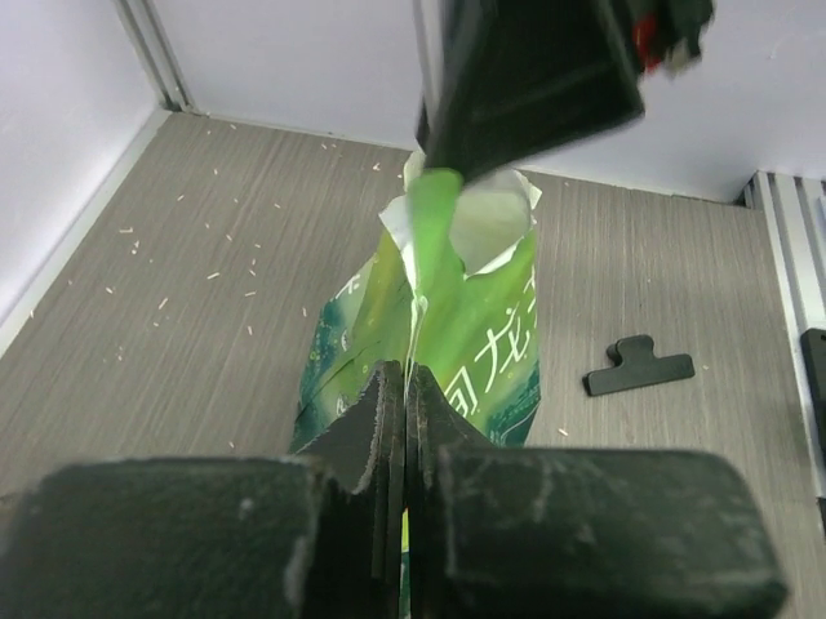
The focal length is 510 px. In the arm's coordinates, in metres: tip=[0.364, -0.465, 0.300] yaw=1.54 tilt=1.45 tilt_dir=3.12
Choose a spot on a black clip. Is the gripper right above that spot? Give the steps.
Black clip: at (638, 368)
Going straight down, the gripper lands at: (412, 536)
Error right in the picture ≈ 0.200 m
Error up in the picture ≈ 0.134 m
Picture right, in the arm's axes = (cos(yaw), sin(yaw)) = (cos(1.54), sin(1.54)) = (0.031, 1.000)
Picture up, in the arm's axes = (-sin(yaw), cos(yaw)) = (-1.000, 0.031)
Move = error right · picture right + error up · picture up = 0.200 · (0.031, 1.000) + 0.134 · (-1.000, 0.031) = (-0.128, 0.204) m
Target = tip + move = (0.364, -0.465) + (-0.128, 0.204) = (0.236, -0.261) m
Distance to move = √((-0.128)² + 0.204²) = 0.241 m
Lined up (within 0.02 m)? 0.241 ≥ 0.02, so no
